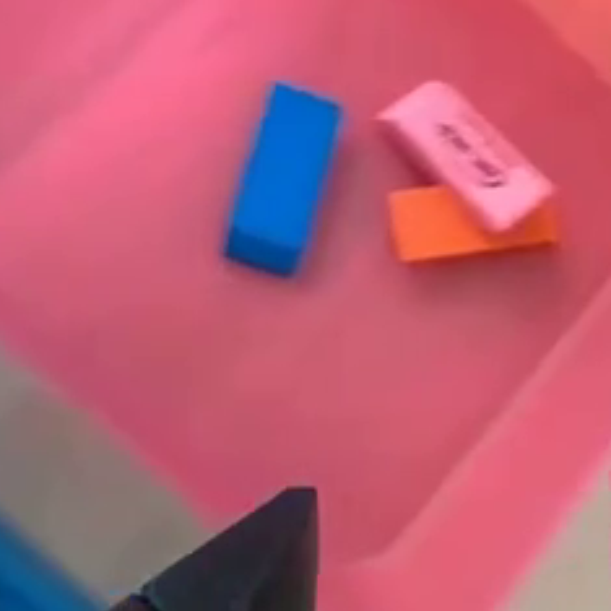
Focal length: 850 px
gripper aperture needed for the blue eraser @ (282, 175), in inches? 0.9 in
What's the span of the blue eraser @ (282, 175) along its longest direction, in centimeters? 5.1 cm
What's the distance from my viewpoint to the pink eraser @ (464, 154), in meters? 0.232 m
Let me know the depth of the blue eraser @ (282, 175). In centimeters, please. 22.5 cm
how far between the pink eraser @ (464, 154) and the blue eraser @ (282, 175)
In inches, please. 2.0 in
